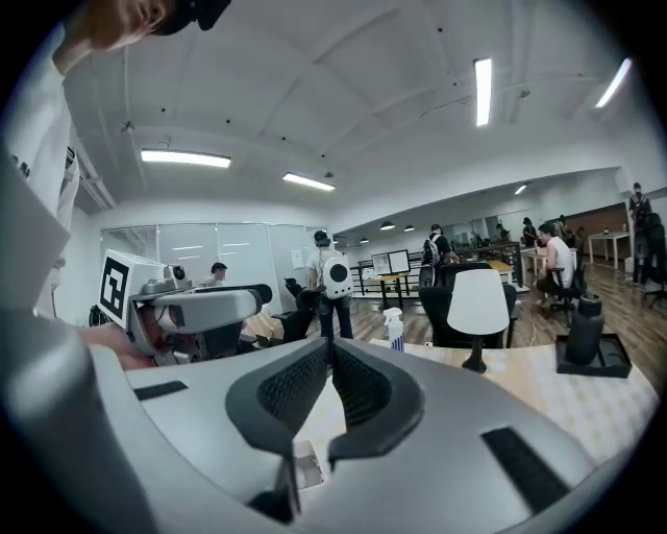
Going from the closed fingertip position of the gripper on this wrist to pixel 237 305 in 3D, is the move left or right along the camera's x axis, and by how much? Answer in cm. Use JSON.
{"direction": "left", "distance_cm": 8.0}

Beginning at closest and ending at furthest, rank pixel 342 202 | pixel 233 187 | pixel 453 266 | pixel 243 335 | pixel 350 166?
1. pixel 453 266
2. pixel 243 335
3. pixel 233 187
4. pixel 350 166
5. pixel 342 202

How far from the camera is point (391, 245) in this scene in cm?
496.9

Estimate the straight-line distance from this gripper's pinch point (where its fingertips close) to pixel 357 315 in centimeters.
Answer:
342.9

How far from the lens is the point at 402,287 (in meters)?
3.699

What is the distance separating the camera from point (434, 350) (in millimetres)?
591

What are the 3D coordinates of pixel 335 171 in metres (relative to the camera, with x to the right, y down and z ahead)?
(0.086, -2.448, 3.908)

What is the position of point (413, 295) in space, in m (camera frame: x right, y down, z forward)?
(1.960, 0.800, 3.518)

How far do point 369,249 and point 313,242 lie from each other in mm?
2075

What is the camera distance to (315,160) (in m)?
3.314

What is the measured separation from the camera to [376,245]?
5.248m

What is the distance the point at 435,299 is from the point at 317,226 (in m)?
4.179

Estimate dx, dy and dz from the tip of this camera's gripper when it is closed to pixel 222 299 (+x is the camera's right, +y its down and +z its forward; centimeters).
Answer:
(-9.1, -1.9, 1.7)

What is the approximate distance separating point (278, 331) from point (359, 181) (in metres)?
4.000

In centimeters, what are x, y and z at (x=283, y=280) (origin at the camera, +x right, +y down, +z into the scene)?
(-112.3, 41.2, 360.4)

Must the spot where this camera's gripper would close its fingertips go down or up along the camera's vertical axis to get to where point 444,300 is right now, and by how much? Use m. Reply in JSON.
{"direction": "down", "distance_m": 0.153}

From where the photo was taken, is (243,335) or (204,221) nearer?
(243,335)

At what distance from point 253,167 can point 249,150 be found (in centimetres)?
51.3

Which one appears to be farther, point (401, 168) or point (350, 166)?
point (350, 166)

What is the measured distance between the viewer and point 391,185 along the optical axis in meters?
3.455

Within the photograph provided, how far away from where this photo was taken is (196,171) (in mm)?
2280

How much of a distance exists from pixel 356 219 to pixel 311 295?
11.538ft

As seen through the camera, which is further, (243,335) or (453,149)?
(453,149)

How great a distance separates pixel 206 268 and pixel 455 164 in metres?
5.259

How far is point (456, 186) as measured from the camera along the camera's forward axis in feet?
8.290

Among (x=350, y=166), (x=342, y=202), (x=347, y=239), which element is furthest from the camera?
(x=347, y=239)

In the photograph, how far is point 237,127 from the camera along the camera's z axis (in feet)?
6.227
